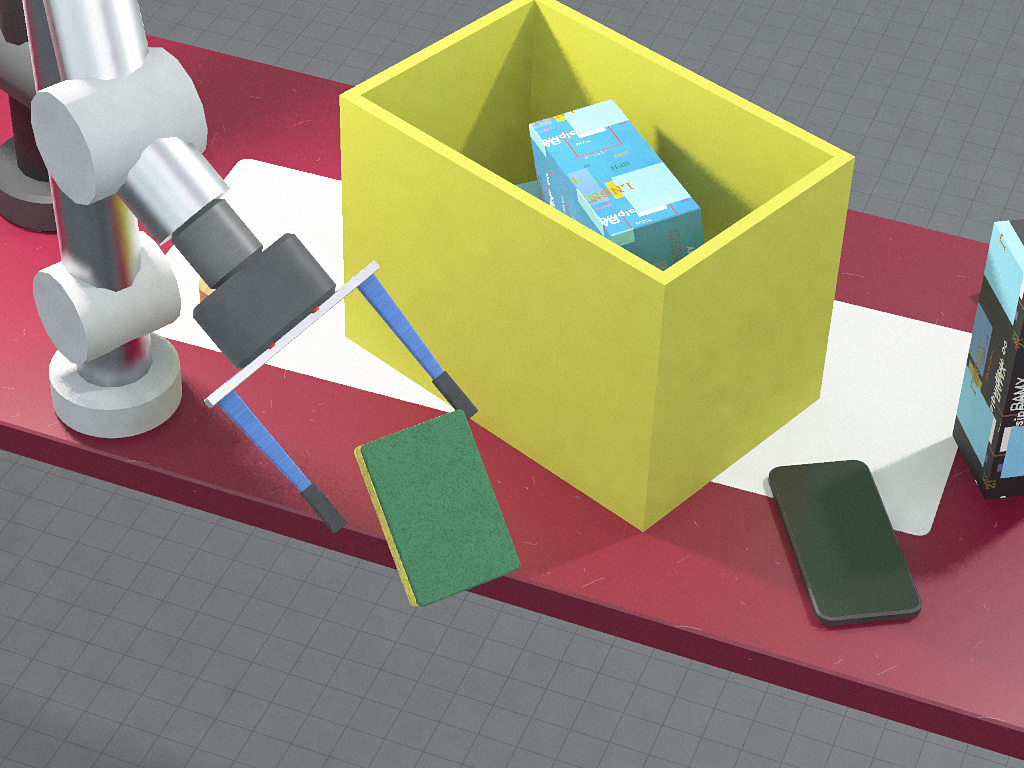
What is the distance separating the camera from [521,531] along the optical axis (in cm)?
169.0

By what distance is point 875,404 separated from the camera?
180.1 cm

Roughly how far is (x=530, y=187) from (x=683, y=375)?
10.87 inches

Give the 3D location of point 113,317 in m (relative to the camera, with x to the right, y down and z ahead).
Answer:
(-0.277, -0.046, 1.686)

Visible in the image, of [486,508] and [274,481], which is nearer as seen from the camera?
[486,508]

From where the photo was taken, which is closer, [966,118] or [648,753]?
[648,753]

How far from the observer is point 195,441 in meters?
1.750

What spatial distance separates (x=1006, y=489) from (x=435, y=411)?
0.415 meters

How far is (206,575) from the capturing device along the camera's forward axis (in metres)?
2.747

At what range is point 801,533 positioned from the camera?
1.684 m

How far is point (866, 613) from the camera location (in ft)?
5.340

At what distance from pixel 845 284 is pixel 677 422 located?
31.6 centimetres

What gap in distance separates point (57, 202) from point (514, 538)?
38.8 centimetres

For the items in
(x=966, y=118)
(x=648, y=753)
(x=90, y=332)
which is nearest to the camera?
(x=90, y=332)

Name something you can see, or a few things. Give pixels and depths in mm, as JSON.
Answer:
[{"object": "sponge", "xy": [437, 508], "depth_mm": 1454}]

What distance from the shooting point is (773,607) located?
164.1 centimetres

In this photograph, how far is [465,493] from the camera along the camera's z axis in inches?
57.43

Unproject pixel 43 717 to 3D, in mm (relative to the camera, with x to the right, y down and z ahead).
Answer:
(-498, 355, 2582)
